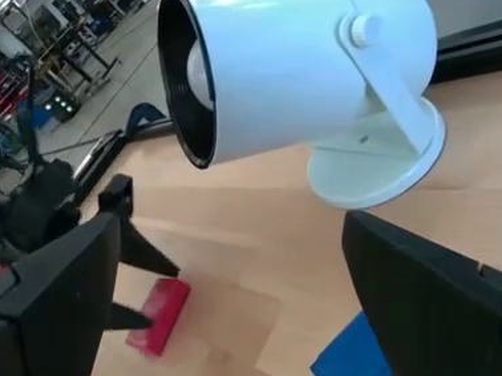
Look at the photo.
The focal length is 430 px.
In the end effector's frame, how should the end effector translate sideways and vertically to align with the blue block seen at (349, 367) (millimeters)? 66 mm to the right / 117 mm down
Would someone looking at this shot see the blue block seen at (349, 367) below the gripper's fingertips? yes
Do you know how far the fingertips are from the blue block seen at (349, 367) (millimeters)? 151 mm
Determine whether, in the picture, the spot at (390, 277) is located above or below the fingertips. below
